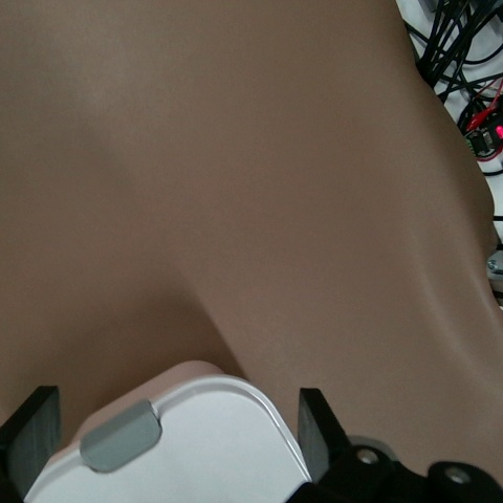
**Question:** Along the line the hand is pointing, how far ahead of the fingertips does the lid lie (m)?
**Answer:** 0.160 m

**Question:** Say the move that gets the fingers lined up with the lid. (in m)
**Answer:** Right 0.014 m, then down 0.106 m

